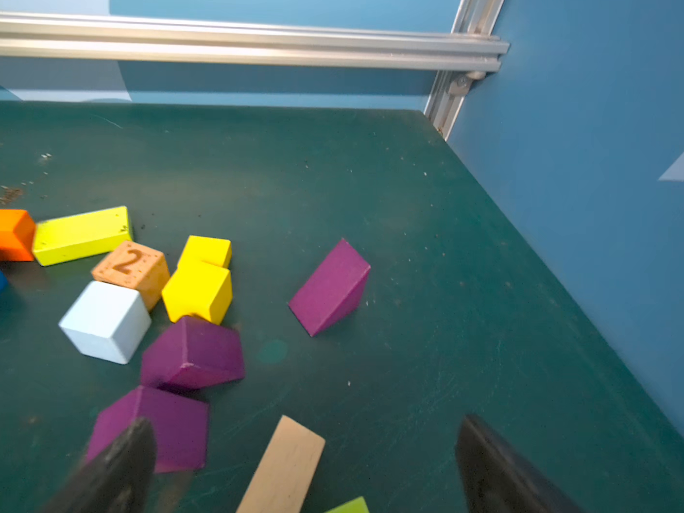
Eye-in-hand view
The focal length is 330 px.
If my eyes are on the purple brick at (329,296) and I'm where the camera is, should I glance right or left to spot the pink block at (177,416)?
left
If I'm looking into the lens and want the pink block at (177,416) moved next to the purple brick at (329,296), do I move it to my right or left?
left
